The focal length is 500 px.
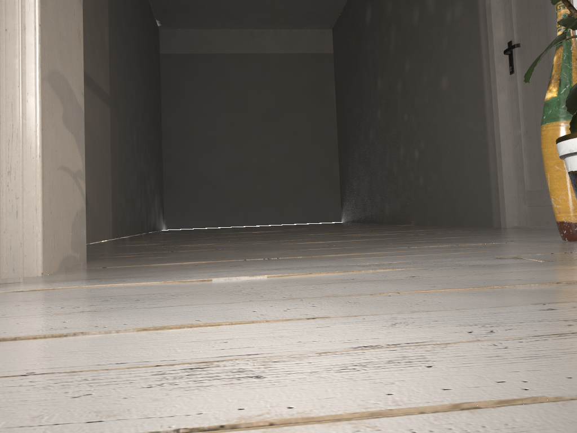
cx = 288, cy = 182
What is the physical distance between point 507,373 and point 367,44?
19.0ft

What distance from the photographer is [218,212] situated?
24.2 ft

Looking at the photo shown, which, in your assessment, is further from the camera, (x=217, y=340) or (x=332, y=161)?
(x=332, y=161)

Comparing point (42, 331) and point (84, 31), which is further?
point (84, 31)

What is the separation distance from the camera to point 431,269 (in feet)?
3.69

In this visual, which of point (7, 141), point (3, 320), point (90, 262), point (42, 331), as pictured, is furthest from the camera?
point (90, 262)

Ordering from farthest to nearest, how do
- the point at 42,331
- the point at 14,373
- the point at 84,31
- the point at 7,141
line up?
the point at 84,31, the point at 7,141, the point at 42,331, the point at 14,373

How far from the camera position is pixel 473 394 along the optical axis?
36 cm

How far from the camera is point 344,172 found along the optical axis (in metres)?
7.29

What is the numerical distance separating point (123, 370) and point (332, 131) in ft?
24.0

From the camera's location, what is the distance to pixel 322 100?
25.2ft

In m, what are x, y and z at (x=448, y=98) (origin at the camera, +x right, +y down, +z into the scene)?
(1.22, -0.64, 3.80)

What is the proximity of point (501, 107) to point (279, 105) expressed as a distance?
4.71m

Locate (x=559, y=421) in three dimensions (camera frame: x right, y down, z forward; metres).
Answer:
(0.17, 0.15, 0.31)

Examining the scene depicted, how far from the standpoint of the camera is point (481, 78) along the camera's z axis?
10.8 feet

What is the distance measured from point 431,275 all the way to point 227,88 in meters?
6.80

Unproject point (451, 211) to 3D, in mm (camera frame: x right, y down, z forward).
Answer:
(1245, 224, 3819)

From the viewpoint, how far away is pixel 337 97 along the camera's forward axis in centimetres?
753

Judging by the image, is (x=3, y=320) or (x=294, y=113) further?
(x=294, y=113)

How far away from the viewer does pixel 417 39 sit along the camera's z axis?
14.3ft

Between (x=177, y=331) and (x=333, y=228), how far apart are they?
3.97m

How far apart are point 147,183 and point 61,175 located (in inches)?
176

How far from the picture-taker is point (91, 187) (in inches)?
137
